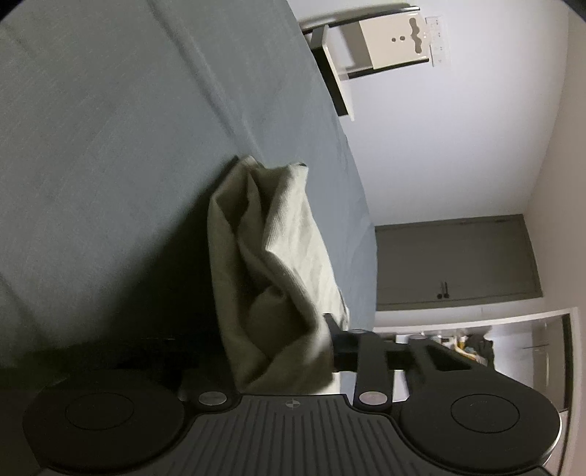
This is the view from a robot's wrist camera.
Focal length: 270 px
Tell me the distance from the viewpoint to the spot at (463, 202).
7.1 feet
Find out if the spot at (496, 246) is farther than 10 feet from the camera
no
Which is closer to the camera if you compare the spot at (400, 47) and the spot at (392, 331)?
the spot at (400, 47)
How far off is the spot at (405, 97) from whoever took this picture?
4.5 feet
